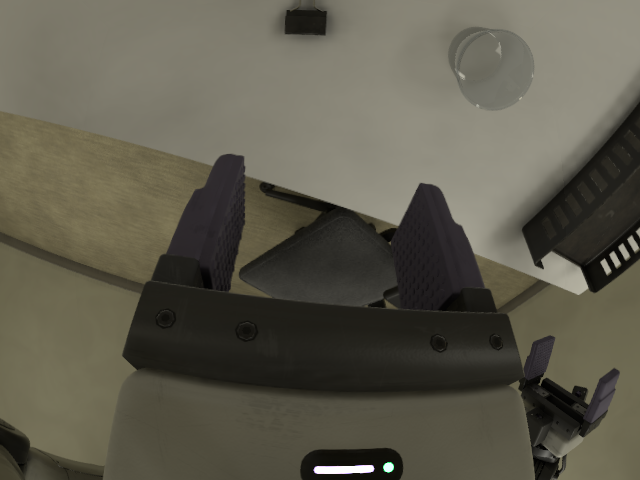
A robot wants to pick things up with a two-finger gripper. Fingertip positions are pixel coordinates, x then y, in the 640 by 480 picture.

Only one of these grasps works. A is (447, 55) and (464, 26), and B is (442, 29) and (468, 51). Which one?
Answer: B

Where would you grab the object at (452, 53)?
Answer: [[440, 32], [469, 49]]

